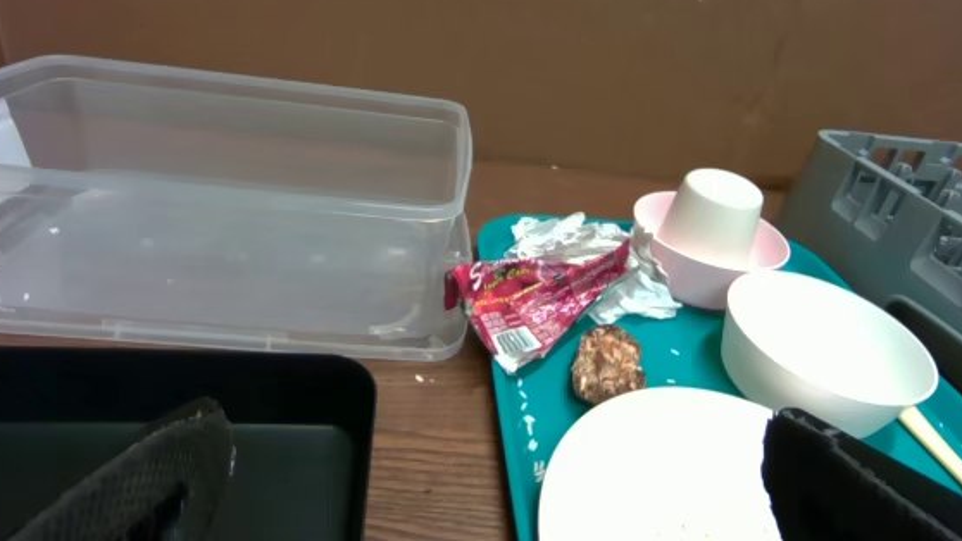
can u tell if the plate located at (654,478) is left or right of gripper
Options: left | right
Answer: right
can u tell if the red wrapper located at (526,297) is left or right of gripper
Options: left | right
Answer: right
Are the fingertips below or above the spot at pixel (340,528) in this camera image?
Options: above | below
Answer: above
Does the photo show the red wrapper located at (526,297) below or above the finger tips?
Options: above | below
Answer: above
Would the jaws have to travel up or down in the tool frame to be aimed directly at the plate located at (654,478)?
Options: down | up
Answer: down
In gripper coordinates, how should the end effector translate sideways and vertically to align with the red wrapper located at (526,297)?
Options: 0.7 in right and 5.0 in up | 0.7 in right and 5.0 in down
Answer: 0.7 in right and 5.0 in down
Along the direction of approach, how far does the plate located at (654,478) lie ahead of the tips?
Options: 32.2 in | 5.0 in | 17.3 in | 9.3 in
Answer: 5.0 in
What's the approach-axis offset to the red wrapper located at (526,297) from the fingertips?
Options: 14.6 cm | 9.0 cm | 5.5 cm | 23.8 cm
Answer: 23.8 cm
